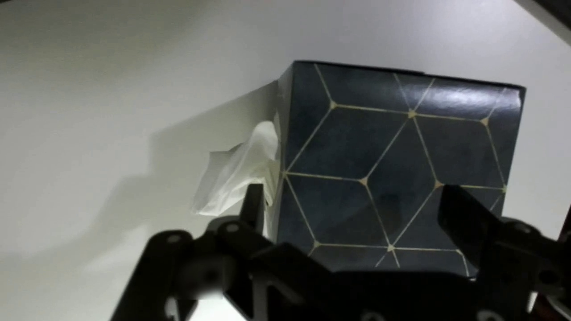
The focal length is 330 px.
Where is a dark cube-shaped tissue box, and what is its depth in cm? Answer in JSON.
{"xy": [393, 133], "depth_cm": 16.9}
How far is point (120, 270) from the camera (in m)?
0.278
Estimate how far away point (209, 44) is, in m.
0.258
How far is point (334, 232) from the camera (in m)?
0.174
